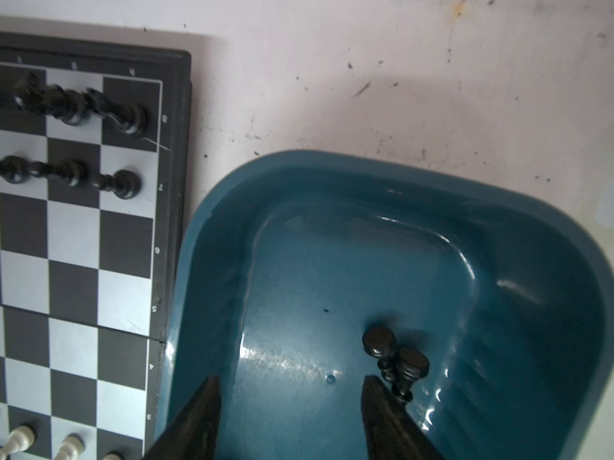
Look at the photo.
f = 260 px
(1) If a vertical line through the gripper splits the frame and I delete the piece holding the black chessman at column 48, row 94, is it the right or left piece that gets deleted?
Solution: left
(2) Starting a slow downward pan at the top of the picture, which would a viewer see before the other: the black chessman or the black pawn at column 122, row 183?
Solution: the black chessman
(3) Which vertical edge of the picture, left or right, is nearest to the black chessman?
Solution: left
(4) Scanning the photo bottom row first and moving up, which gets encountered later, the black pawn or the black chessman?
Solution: the black chessman
